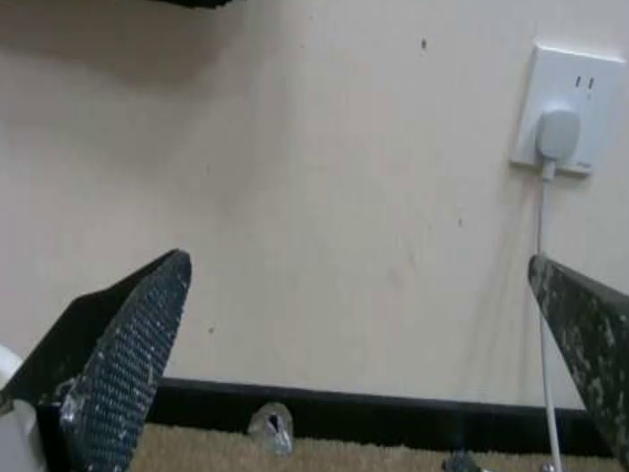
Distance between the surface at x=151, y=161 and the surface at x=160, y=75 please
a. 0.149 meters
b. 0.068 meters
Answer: b.
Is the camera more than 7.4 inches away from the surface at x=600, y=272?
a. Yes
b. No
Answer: a.
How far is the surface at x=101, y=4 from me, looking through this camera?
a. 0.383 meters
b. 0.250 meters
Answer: a.
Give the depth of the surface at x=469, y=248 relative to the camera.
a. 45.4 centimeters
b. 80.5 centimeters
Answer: a.
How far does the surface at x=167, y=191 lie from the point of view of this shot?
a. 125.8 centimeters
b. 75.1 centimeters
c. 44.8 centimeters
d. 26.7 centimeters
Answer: c.
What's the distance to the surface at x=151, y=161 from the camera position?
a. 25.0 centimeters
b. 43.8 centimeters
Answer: b.
